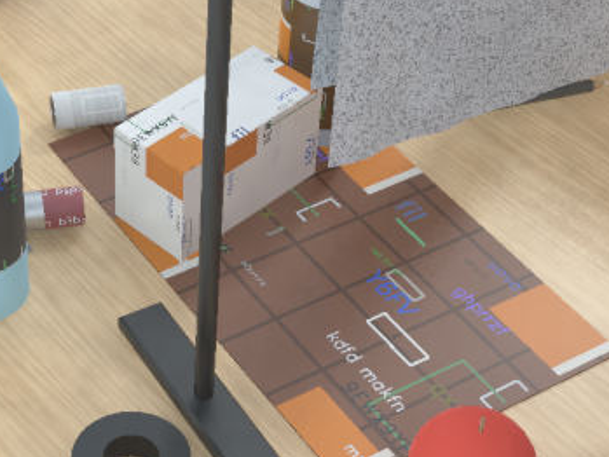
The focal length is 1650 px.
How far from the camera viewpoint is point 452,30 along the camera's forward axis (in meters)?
0.86

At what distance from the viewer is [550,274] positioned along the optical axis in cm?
107.2

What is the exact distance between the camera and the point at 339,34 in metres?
0.85

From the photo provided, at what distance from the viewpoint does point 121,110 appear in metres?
1.14

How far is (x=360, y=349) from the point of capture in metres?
1.01

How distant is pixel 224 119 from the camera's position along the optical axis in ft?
2.69

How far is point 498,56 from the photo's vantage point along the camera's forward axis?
897 millimetres
